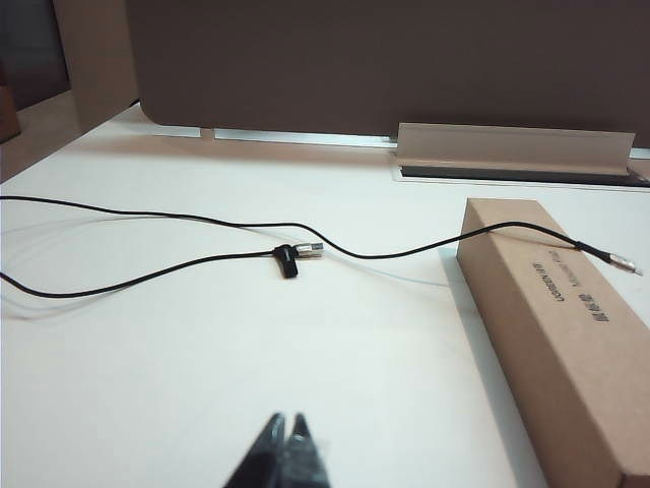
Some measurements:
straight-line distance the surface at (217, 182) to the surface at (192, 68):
221 mm
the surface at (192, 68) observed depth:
714 mm
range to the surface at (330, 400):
301 mm
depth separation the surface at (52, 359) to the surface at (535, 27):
345 mm
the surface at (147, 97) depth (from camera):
742 mm
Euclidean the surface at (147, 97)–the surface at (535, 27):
598 mm
